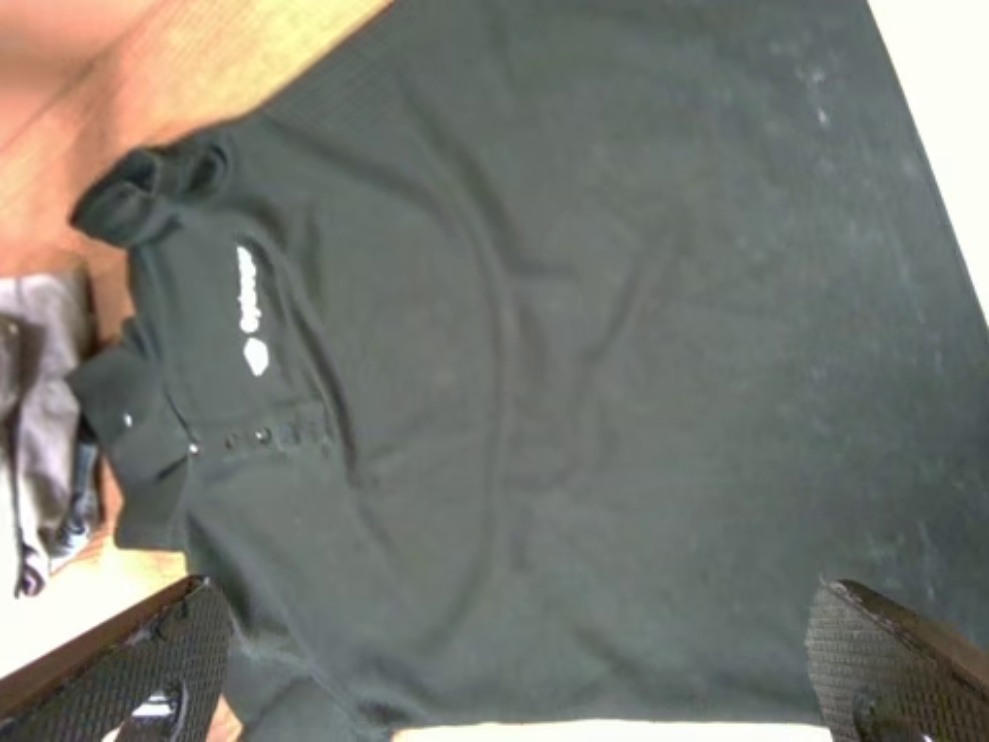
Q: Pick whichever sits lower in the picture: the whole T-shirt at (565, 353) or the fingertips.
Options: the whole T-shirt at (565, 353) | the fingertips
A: the fingertips
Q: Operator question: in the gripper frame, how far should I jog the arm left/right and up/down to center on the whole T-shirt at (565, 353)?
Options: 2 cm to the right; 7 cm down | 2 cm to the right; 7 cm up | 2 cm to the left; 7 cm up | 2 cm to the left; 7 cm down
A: 2 cm to the right; 7 cm down
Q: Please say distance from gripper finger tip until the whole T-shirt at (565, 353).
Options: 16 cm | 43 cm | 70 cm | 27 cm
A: 27 cm
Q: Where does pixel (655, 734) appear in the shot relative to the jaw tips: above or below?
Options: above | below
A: below
